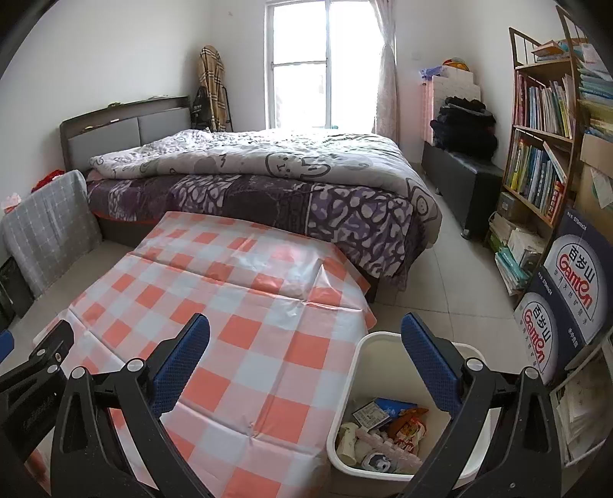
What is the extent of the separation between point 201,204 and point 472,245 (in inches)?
51.44

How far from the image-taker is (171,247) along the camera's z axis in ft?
1.806

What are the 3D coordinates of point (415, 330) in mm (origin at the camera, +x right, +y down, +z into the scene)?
(48, 35, 93)

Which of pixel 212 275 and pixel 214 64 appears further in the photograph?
pixel 214 64

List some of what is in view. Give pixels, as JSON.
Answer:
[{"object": "white trash bin", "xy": [358, 368]}, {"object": "bookshelf", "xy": [544, 153]}]

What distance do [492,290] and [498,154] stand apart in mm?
1145

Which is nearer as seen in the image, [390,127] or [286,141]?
[286,141]

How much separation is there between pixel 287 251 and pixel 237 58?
2.945 meters

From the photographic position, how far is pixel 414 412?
0.393 meters

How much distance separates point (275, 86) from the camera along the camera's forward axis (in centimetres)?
232.7

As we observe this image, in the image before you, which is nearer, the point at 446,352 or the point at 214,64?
the point at 446,352

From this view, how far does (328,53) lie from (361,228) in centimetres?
252.3

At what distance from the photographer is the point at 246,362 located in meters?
0.309

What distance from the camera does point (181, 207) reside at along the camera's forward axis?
29.29 inches

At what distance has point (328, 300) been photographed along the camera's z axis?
1.362 ft

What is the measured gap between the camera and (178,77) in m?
1.797

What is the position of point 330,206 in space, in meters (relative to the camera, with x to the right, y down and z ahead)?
(0.062, -0.117, 0.613)

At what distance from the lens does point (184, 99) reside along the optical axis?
6.492 feet
